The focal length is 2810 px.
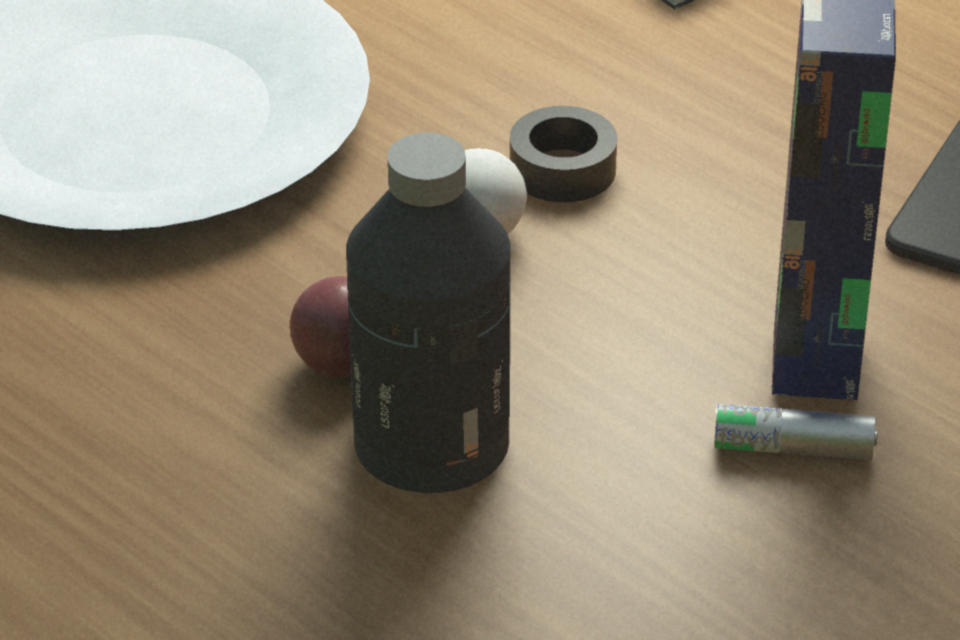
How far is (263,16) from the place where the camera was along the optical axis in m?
1.387

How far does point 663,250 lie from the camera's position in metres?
1.265

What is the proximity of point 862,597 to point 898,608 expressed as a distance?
1.5 centimetres

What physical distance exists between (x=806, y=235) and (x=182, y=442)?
271 millimetres

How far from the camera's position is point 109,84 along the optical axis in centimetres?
135.8

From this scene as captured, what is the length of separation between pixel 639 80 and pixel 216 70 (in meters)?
0.206

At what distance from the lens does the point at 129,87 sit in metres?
1.356

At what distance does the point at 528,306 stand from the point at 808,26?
210mm

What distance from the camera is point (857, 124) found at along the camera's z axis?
1.095 m

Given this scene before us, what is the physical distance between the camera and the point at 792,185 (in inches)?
43.98

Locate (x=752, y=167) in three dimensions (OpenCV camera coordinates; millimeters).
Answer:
(127, -71, 1312)

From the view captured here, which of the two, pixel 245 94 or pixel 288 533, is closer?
pixel 288 533

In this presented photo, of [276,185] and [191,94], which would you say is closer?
[276,185]

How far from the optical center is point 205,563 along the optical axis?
1.113 meters

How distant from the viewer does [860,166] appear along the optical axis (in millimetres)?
1108

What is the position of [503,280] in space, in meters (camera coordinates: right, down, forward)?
(0.009, -0.015, 1.096)

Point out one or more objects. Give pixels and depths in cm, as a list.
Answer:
- plate [168, 105]: 134.5 cm
- battery [795, 432]: 114.9 cm
